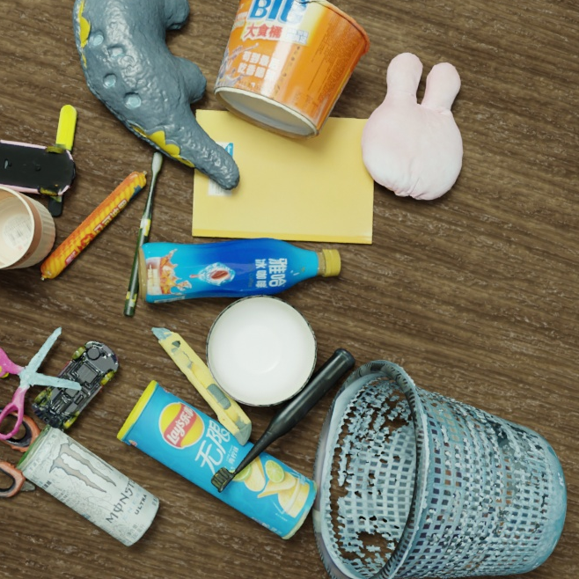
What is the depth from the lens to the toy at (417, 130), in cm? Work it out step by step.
Edges: (412, 53), (412, 198)
Real size parallel to the image plane ≈ 16.3 cm
Apparent size = 198 - 53 = 145 px
Focal length ≈ 810 px
Distance from the camera = focal length × real size / apparent size = 810 × 16.3 / 145 = 91.1 cm
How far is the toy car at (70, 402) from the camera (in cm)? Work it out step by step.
Edges: (109, 348), (44, 422)
Real size parallel to the image plane ≈ 10.7 cm
Apparent size = √((109 - 44)² + (422 - 348)²) = 98 px
Distance from the camera = focal length × real size / apparent size = 810 × 10.7 / 98 = 88.4 cm
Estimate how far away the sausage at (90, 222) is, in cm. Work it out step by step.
Edges: (144, 173), (41, 277)
Real size parallel to the image plane ≈ 16.0 cm
Apparent size = √((144 - 41)² + (277 - 173)²) = 146 px
Distance from the camera = focal length × real size / apparent size = 810 × 16.0 / 146 = 88.8 cm
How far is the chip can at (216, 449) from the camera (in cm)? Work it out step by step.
Edges: (132, 408), (306, 518)
Real size parallel to the image plane ≈ 21.9 cm
Apparent size = √((306 - 132)² + (518 - 408)²) = 206 px
Distance from the camera = focal length × real size / apparent size = 810 × 21.9 / 206 = 86.1 cm
